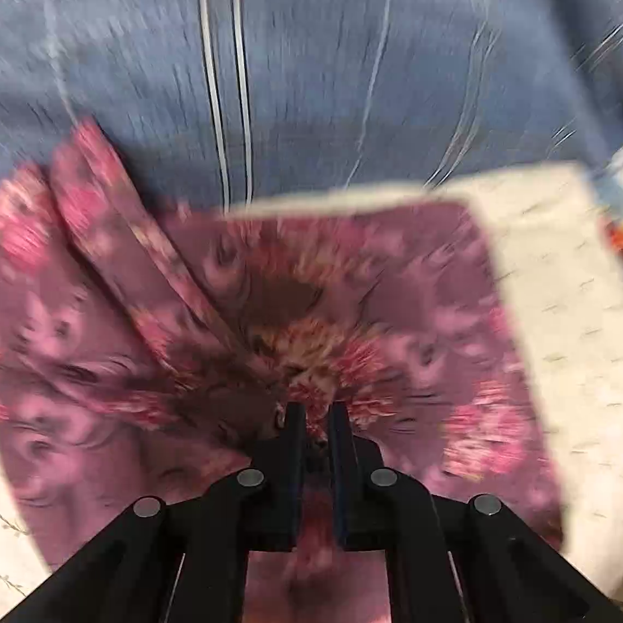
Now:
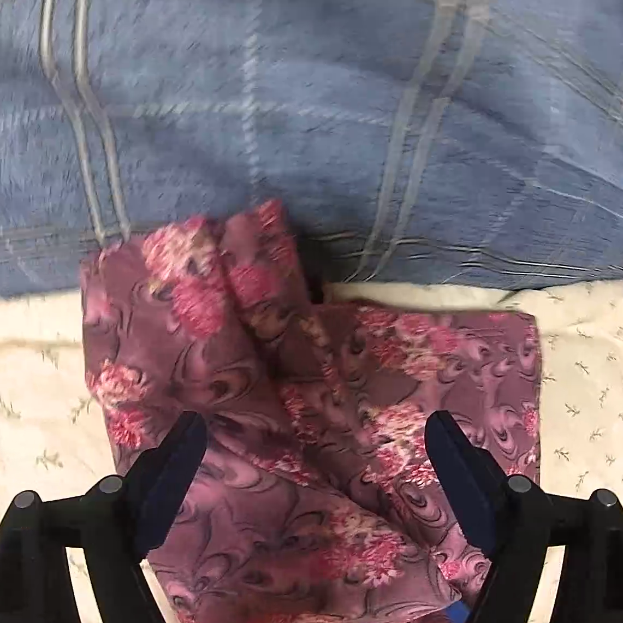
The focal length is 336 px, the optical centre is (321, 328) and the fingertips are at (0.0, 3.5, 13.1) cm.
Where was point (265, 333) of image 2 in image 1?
[97, 255]
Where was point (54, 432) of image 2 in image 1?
out of view
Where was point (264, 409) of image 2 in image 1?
[119, 350]
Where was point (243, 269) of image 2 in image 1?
[69, 196]
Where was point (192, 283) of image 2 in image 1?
[19, 223]
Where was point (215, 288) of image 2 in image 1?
[41, 221]
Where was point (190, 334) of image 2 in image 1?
[25, 276]
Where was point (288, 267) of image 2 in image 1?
[114, 181]
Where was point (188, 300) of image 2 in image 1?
[17, 240]
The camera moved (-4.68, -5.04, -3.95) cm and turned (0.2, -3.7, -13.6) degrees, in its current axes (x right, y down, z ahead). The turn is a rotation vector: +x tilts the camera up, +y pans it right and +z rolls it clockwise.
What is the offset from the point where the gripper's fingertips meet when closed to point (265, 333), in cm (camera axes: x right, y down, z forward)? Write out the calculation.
Same point in image 1: (97, 255)
Lens distortion: too large to triangulate
Estimated depth ≈ 18.0 cm
Right of the camera = (x − centre x) × depth ÷ focal length = (265 − 321) × 18.0 ÷ 336 = -3.0 cm
Down from the camera = (y − centre y) × depth ÷ focal length = (333 − 328) × 18.0 ÷ 336 = 0.3 cm
From the fingertips = (right, down, depth) − fingertips = (-3.0, 0.3, 18.0) − (0.0, 3.5, 13.1) = (-3.0, -3.2, 4.9) cm
Would the fingertips close on that exact spot? no
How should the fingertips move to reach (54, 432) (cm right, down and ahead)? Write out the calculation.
Same point in image 1: out of view, so can't triangulate
Estimated depth ≈ 17.4 cm
Right of the camera ≈ -19.0 cm
Down from the camera ≈ 7.4 cm
From the fingertips = (right, down, depth) − fingertips = (-19.0, 7.4, 17.4) − (0.0, 3.5, 13.1) = (-19.0, 3.9, 4.3) cm
Would the fingertips close on that exact spot? no
